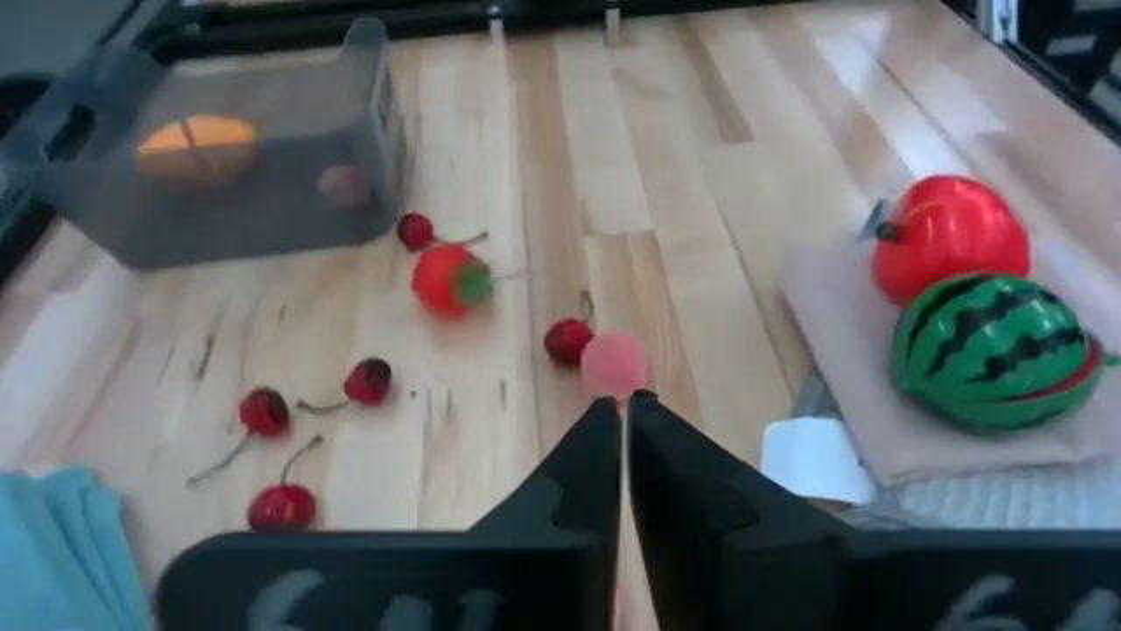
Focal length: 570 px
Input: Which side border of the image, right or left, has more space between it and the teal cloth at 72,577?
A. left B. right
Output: B
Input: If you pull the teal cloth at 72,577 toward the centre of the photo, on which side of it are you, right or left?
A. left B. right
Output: B
